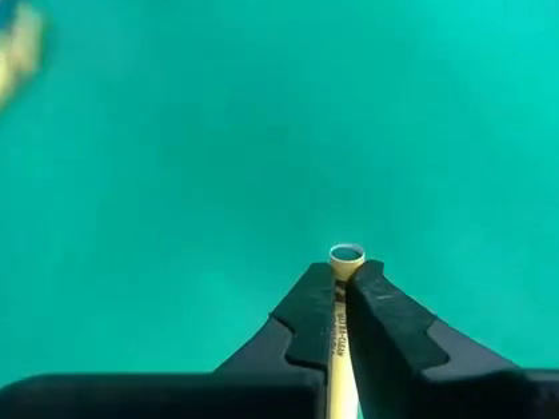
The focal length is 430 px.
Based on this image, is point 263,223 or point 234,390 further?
point 263,223

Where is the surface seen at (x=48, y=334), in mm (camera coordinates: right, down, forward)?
(-87, 48, 170)

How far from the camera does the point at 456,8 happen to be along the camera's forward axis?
0.15 m

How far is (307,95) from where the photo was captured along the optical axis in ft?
0.52

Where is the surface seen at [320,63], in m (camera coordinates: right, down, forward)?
(0.015, -0.053, 0.156)

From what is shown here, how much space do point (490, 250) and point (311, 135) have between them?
8.5 cm

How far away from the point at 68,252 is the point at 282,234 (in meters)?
0.08

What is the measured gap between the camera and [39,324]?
6.66 inches

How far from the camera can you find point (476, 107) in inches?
6.28

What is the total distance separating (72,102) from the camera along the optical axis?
15.7cm

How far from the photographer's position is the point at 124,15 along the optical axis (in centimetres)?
15.3

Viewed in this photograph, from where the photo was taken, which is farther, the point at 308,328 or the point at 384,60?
the point at 384,60

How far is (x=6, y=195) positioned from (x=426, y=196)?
155 millimetres

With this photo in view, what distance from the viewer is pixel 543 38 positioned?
0.512 feet

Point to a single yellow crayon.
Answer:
(340, 362)

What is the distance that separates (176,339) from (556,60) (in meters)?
0.18

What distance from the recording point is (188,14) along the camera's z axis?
6.02 inches

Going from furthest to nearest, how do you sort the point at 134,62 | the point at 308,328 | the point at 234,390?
the point at 134,62 → the point at 308,328 → the point at 234,390
